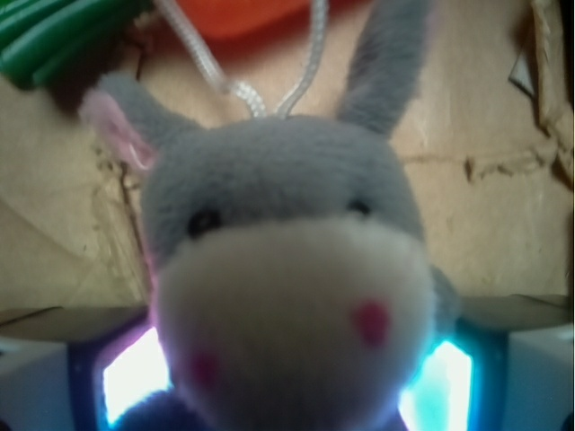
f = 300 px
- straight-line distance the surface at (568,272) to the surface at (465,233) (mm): 32
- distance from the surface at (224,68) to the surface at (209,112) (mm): 11
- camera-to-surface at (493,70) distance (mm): 68
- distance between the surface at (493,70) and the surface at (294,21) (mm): 51
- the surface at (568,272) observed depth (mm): 66
